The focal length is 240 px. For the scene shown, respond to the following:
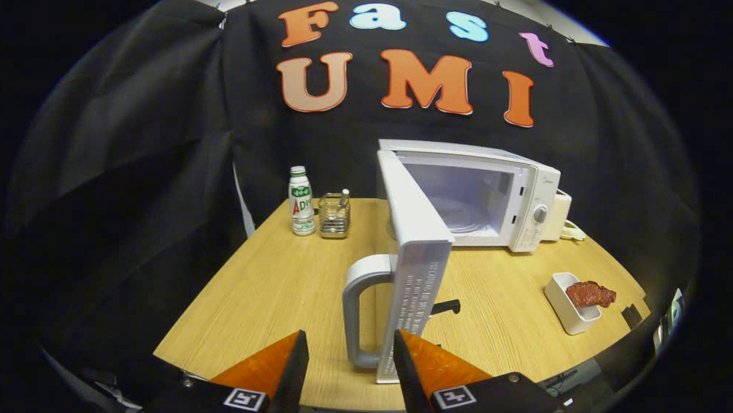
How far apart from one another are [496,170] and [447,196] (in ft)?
0.77

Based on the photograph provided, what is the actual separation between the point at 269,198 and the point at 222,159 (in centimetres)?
29.4

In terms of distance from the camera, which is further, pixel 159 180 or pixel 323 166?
pixel 323 166

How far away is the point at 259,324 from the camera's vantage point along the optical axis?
0.31 m

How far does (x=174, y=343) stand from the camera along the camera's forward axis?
9.26 inches

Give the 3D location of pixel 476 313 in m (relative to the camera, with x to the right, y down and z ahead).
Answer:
(0.196, 0.203, 0.343)

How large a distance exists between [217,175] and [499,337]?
105.4 centimetres

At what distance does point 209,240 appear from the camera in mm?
784

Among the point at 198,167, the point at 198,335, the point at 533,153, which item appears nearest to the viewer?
the point at 198,335

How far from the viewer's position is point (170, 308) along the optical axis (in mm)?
548

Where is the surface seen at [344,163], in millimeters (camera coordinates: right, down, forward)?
(-84, -194, 916)

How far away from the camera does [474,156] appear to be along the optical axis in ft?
1.43

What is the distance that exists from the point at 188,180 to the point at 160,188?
0.13 m

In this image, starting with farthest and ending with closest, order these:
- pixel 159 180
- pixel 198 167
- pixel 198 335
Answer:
pixel 198 167, pixel 159 180, pixel 198 335

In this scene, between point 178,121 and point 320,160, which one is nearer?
point 178,121

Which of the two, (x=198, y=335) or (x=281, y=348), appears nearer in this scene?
(x=281, y=348)

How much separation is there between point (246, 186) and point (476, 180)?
3.010 ft

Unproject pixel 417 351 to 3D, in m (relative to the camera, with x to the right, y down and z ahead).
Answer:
(0.030, 0.089, 0.105)

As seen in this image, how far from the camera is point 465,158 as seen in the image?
17.14 inches

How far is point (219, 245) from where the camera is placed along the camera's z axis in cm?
83.9

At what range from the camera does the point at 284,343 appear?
0.367 feet

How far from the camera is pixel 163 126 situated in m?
0.54

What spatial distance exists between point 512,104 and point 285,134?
94.2 centimetres
